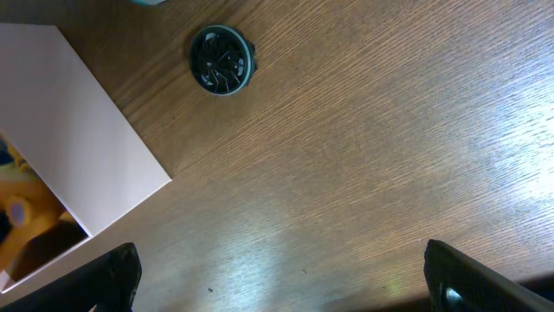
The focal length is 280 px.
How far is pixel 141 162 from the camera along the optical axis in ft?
0.924

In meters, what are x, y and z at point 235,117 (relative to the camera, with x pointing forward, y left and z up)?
(0.258, 0.035, 0.034)

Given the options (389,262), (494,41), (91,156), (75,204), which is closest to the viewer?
(494,41)

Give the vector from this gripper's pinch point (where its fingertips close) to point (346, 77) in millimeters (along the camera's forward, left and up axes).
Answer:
(126, -57, 96)

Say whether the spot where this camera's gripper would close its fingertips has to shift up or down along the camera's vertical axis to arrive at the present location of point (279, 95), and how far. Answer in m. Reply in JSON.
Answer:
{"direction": "up", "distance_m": 0.085}

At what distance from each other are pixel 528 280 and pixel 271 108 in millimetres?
268

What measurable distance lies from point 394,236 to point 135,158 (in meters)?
0.260

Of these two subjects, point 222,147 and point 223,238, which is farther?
point 223,238

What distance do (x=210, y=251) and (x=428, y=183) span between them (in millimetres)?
243

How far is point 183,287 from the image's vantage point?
368 mm

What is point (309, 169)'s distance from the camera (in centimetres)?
25.8

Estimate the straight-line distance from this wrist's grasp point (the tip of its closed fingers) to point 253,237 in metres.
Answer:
0.219

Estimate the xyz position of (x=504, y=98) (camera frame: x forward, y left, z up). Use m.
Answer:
(0.198, -0.163, 0.040)

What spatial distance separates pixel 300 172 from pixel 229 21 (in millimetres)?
143

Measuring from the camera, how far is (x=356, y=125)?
0.232 metres

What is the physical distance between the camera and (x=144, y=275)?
14.99 inches

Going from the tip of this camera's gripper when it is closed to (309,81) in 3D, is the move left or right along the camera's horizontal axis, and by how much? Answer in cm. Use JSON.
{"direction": "right", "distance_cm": 2.9}

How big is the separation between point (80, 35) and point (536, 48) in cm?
37.4

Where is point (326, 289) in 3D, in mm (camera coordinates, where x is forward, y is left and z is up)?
(304, -57, -147)

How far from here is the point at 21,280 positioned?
0.938 ft

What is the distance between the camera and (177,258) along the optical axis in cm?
35.1

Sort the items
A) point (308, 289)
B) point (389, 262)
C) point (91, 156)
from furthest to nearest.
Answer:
point (308, 289), point (389, 262), point (91, 156)

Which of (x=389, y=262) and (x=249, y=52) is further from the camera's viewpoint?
(x=389, y=262)

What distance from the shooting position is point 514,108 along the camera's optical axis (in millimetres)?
198

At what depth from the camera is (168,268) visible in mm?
362

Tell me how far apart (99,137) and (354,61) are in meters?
0.231

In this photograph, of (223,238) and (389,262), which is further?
(223,238)
